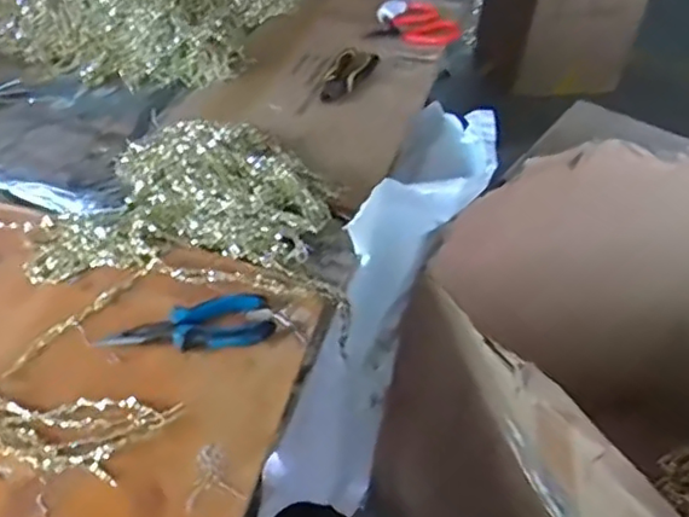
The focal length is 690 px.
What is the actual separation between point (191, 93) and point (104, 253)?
34.7 centimetres

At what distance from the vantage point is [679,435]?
116.5cm

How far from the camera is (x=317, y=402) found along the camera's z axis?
2.894 ft

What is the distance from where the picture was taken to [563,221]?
103.2 cm

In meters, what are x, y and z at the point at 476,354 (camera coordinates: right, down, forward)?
(0.136, 0.099, 0.718)

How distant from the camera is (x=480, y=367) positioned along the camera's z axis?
717 mm

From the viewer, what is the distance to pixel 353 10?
1153mm

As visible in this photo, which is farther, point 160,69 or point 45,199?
point 160,69

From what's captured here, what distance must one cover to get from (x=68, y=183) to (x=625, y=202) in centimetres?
73.9

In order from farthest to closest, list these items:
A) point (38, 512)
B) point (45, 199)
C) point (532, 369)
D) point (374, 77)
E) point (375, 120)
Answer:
point (374, 77) > point (375, 120) > point (45, 199) > point (532, 369) > point (38, 512)

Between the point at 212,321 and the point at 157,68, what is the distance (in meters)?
0.48

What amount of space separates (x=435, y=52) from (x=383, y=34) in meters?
0.10

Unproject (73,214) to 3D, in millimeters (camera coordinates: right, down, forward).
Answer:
(-281, -46, 702)

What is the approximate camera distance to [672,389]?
115.1cm

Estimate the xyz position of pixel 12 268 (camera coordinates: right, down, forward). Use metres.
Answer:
(-0.319, 0.010, 0.648)

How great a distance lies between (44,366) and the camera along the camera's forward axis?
0.58m

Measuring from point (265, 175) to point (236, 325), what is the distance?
199 mm

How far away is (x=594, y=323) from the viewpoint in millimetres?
1144

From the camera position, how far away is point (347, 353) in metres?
0.74

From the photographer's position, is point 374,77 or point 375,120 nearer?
point 375,120

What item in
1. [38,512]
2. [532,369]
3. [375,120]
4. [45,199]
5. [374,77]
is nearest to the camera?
[38,512]

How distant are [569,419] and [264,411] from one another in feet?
0.88

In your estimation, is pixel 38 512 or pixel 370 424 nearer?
pixel 38 512
